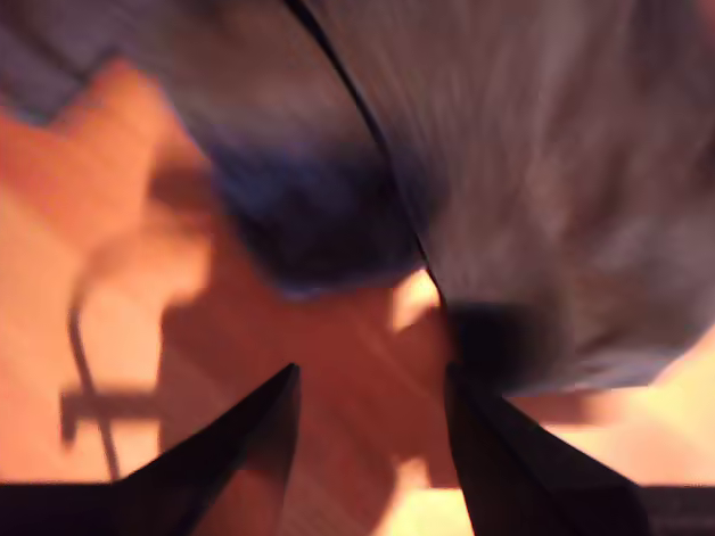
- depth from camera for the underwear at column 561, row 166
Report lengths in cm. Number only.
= 17.0
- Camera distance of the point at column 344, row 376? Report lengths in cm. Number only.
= 17.5
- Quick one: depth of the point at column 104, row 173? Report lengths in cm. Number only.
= 17.8
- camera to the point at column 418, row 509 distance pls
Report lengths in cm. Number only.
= 17.4
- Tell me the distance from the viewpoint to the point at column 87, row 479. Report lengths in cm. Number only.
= 17.8
